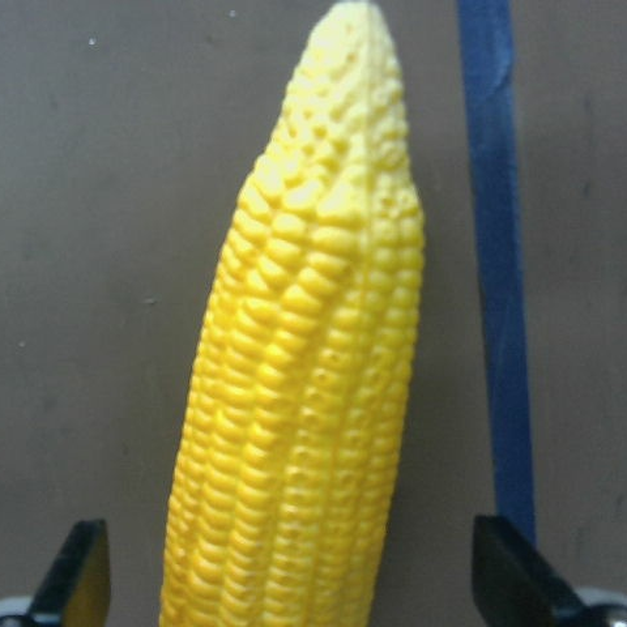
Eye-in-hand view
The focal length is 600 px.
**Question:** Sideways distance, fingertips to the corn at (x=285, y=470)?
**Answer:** 0.3 cm to the left.

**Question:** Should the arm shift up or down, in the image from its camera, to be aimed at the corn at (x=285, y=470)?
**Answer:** Up.

